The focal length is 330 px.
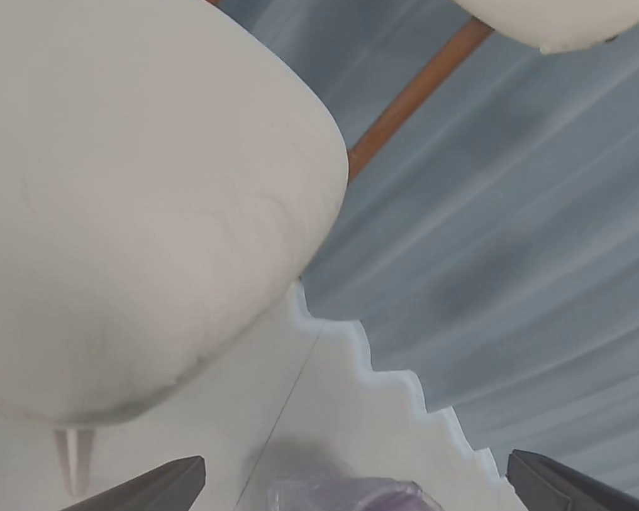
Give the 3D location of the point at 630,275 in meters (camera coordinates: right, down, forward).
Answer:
(0.615, 0.020, 0.479)

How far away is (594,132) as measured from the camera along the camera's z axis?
38.3 centimetres

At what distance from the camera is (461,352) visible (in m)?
0.72

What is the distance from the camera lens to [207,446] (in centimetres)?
43.7

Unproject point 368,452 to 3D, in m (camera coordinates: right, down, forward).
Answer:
(0.100, 0.413, 0.603)

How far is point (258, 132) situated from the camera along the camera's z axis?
7.59 inches

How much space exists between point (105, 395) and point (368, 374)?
71.6 centimetres

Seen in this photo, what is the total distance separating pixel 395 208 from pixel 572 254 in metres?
0.32

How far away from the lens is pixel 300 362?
0.64 metres

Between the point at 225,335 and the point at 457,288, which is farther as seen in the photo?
the point at 457,288

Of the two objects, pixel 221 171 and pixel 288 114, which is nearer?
pixel 221 171

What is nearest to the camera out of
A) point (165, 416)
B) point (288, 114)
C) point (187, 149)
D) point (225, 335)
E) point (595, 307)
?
point (225, 335)

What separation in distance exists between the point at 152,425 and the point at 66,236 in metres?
0.45

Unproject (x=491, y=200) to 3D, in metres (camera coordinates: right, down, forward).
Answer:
(0.277, -0.096, 0.488)

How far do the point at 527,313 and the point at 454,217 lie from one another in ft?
1.06

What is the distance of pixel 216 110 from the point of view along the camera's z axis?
17.9cm

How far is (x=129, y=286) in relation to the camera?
0.303ft

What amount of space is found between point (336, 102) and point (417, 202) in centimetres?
21.9

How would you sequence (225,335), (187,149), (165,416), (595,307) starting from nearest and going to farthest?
(225,335) < (187,149) < (165,416) < (595,307)

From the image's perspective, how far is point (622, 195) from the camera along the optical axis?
1.292 ft

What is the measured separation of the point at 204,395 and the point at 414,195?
1.591 ft

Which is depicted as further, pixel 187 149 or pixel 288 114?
pixel 288 114

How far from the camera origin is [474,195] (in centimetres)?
46.7
